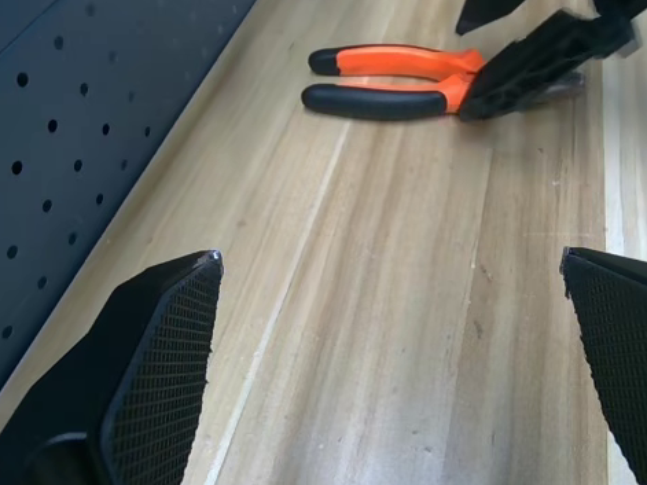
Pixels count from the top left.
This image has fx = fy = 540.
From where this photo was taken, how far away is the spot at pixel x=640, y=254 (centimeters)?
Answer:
23.7
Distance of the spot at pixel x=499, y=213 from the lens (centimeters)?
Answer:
25.6
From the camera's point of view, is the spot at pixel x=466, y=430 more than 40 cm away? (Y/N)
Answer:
N
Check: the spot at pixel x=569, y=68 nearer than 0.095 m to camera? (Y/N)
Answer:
N
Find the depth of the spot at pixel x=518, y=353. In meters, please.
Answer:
0.215
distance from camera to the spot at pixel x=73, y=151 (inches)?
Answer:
9.1
